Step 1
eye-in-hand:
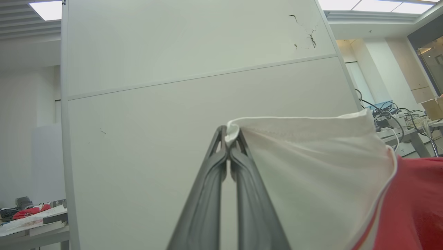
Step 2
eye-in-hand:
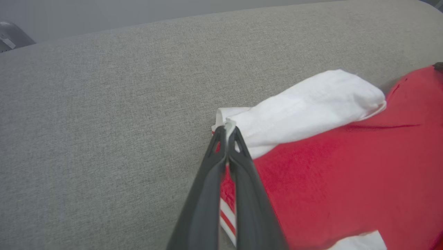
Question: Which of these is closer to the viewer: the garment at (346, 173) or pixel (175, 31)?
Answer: the garment at (346, 173)

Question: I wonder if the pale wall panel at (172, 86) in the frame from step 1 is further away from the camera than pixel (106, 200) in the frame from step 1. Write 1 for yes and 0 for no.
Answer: 1

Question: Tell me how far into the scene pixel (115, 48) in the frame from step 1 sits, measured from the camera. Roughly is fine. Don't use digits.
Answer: seventy-two centimetres

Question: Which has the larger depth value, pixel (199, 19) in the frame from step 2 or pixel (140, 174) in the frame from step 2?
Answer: pixel (199, 19) in the frame from step 2

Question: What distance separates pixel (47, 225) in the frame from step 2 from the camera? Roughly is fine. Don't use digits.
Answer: fourteen centimetres

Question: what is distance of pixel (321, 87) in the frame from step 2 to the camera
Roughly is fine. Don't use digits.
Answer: fourteen centimetres

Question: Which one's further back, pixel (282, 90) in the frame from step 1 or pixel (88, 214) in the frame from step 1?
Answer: pixel (282, 90) in the frame from step 1

